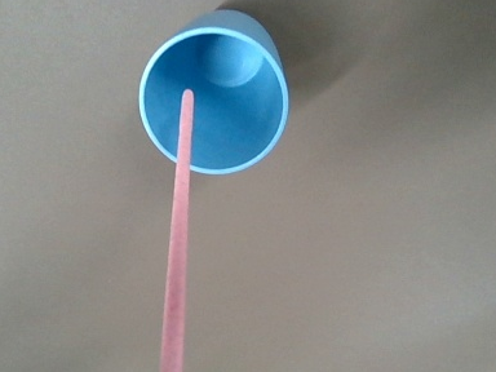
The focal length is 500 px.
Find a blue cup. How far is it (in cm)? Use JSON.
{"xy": [224, 57], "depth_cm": 34.0}
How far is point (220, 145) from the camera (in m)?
0.300
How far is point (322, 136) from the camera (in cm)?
36.9
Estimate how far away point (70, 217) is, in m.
0.430
